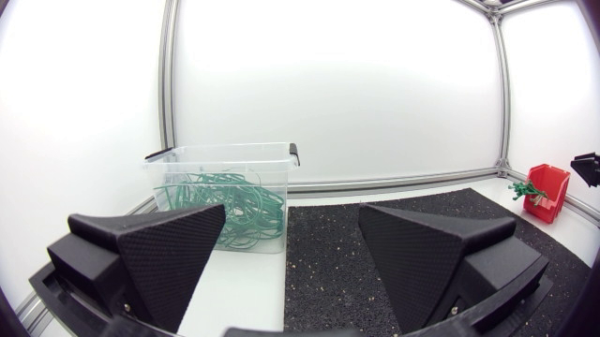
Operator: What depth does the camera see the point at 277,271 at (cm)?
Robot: In this image, the depth of the point at 277,271 is roughly 29.8 cm.
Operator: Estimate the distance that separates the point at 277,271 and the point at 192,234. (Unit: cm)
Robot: Measured in 3D, the distance from the point at 277,271 to the point at 192,234 is 26.8 cm.
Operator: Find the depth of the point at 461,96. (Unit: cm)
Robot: From the lens, the point at 461,96 is about 59.0 cm away.
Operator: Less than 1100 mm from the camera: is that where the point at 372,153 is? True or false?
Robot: true
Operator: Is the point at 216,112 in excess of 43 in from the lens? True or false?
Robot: false
